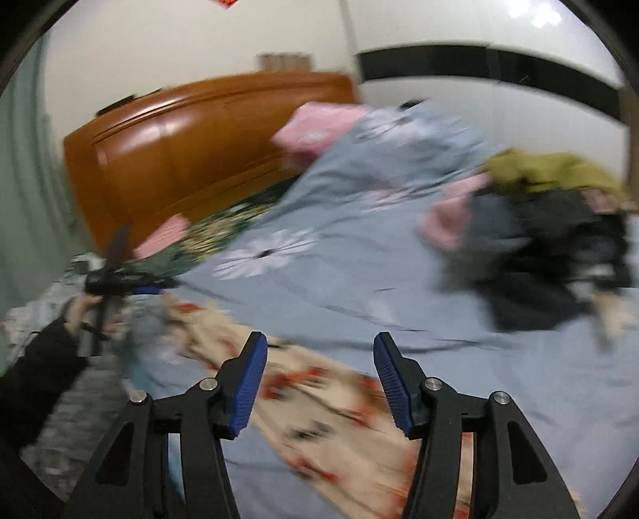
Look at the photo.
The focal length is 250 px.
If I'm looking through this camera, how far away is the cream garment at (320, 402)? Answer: about 9.5 inches
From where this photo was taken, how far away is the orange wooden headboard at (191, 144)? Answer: about 31.3 inches
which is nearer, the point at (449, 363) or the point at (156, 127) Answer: the point at (449, 363)
